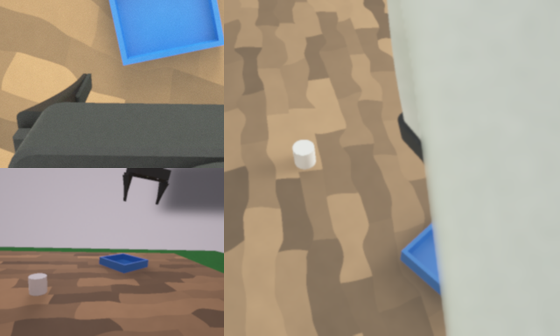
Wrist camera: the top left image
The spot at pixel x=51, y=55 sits 364 millimetres from the camera.
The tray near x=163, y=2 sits 332 millimetres from the camera.
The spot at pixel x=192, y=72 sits 346 millimetres from the camera.
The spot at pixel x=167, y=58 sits 347 millimetres from the camera.
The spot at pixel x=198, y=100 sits 351 millimetres from the camera.
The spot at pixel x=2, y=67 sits 374 millimetres from the camera.
